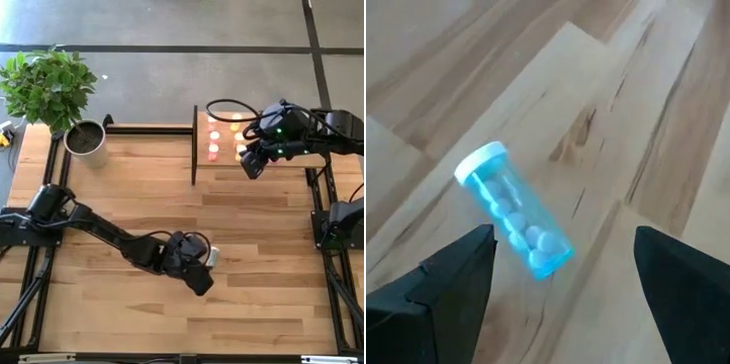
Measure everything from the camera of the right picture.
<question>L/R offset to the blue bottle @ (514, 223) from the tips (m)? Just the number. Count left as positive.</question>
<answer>0.023</answer>
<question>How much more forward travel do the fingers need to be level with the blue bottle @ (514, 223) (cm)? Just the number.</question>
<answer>4.0</answer>
